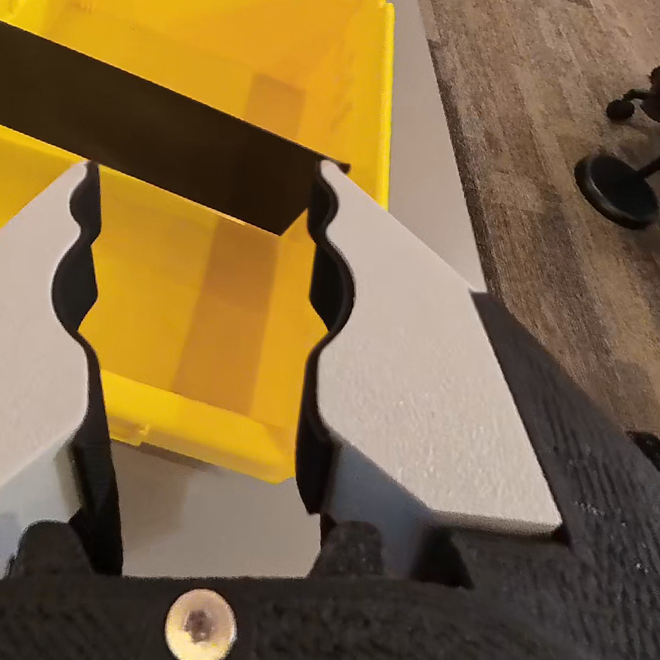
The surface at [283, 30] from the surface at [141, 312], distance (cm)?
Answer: around 22.3 cm
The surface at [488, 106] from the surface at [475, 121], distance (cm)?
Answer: around 10.6 cm
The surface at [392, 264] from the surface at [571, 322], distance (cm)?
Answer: around 151.7 cm
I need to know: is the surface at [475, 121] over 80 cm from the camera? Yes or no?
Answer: yes
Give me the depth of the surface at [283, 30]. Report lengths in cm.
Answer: around 37.8 cm
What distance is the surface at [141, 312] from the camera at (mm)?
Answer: around 296 mm
